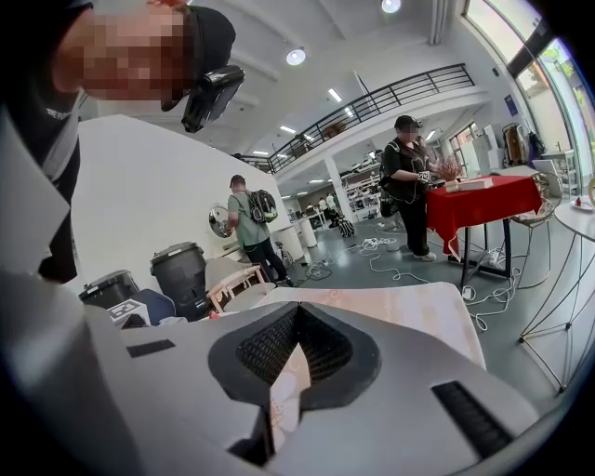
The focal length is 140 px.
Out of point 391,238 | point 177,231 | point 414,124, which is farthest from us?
point 391,238

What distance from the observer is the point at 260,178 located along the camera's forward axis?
3183 millimetres

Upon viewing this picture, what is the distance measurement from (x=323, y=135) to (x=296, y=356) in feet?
17.143

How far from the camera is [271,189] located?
3.406 metres

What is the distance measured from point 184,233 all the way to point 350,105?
17.002ft

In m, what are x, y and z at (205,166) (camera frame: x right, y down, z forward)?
(-1.742, -1.176, 2.141)

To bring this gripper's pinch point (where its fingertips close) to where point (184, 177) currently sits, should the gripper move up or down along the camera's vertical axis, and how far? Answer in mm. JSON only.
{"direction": "up", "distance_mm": 937}

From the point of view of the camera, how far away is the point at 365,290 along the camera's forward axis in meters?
0.363

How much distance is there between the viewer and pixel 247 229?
5.391 feet

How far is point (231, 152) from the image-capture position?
6.532m

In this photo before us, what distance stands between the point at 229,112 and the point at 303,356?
707.4 cm

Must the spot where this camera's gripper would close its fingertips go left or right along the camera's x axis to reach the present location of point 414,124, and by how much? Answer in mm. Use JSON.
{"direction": "right", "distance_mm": 1029}

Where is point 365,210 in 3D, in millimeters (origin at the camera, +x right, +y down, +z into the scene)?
(2162, -690, 4424)

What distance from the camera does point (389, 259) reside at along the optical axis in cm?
154.6

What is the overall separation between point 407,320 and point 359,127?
14.695ft

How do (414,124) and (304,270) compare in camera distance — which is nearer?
(414,124)

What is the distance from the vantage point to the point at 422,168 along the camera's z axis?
987 mm

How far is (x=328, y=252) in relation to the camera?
8.716ft

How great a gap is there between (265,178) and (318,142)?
8.817 ft

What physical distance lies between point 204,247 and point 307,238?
2183 mm

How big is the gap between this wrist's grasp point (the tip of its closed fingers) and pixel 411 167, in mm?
1502

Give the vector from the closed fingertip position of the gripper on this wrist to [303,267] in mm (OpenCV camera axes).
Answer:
(47, 577, 2286)

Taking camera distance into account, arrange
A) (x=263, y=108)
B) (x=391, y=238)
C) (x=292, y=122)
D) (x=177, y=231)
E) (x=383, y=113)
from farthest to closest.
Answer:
1. (x=292, y=122)
2. (x=263, y=108)
3. (x=383, y=113)
4. (x=391, y=238)
5. (x=177, y=231)

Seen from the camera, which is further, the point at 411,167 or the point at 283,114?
the point at 283,114

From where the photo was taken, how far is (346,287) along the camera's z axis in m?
1.395

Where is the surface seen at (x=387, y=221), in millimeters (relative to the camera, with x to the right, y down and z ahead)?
(2093, -230, 3100)

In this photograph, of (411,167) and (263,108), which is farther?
(263,108)
